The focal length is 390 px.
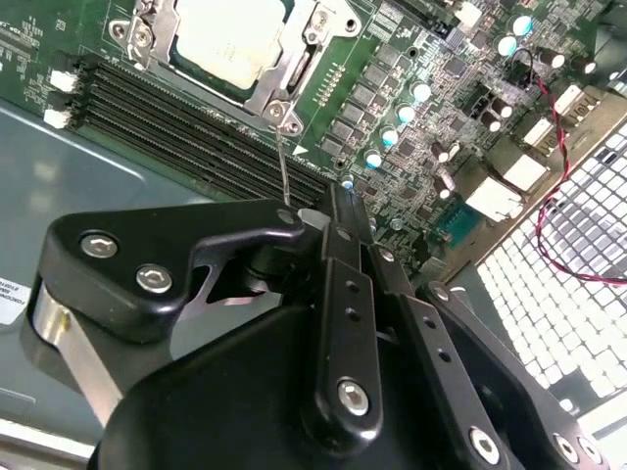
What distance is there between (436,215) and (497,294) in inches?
2.46

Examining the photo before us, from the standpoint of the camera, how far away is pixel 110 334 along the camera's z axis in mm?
69

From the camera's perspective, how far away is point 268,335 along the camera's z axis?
76 millimetres

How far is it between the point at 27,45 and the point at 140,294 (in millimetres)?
192

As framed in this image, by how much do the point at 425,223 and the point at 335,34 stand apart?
0.387 ft

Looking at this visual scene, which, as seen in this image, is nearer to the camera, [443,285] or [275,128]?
[443,285]

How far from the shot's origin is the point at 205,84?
0.623 feet

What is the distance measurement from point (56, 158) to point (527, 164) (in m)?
0.231

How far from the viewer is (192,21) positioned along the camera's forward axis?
0.172 m

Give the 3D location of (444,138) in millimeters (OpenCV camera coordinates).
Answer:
(70, -50, 205)

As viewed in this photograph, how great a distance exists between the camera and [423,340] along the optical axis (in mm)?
84

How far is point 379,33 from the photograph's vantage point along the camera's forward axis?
17.9cm

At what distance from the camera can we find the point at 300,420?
62 millimetres

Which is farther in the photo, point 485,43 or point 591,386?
point 485,43

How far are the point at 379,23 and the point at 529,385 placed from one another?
15.9 cm

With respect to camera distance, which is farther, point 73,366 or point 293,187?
point 293,187

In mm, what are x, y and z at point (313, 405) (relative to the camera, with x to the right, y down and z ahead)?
(0, 27, 60)

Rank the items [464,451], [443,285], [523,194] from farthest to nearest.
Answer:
[523,194]
[443,285]
[464,451]

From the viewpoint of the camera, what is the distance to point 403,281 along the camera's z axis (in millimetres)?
113

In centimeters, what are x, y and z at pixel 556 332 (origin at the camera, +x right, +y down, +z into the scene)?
(9.4, 3.8, 14.8)

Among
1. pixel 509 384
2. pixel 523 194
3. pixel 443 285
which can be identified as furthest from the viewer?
pixel 523 194

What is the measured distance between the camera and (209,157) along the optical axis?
0.704 feet

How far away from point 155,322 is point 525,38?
0.196 meters
